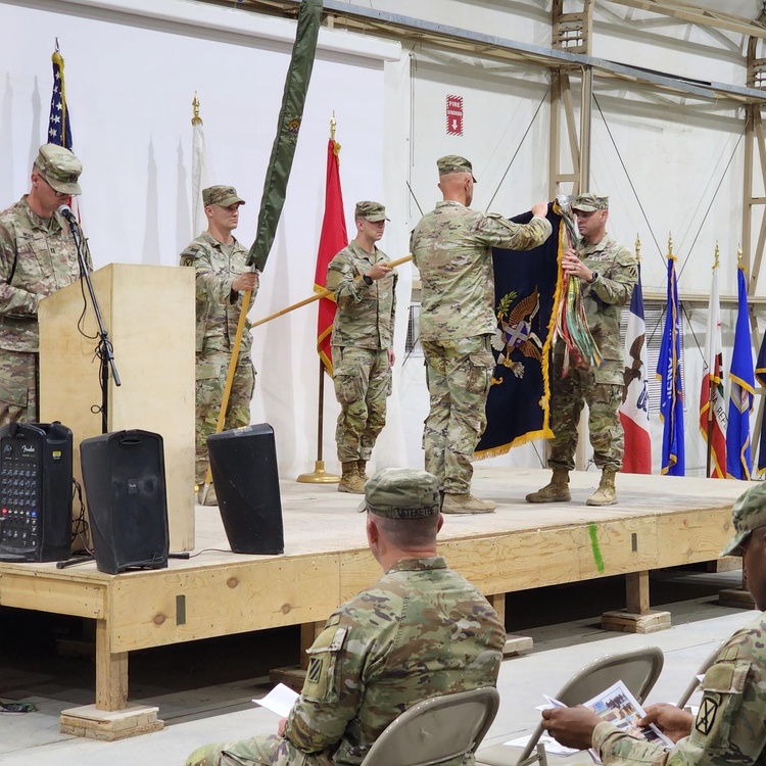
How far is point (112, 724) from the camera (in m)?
4.53
